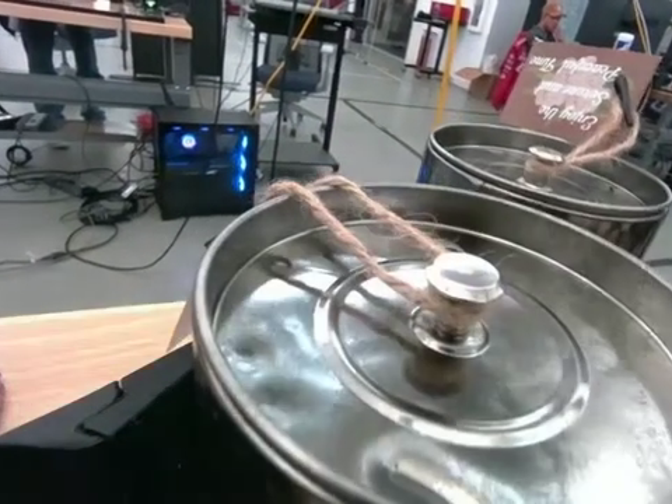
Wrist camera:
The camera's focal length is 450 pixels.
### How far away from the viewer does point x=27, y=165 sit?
Looks like 2.43 meters.

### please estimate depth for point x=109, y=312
Somewhere near 0.18 meters.

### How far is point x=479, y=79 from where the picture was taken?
It's 5.76 meters away.

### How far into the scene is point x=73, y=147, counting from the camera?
The depth is 2.70 meters.

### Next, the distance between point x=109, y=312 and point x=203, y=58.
Approximately 3.76 meters.

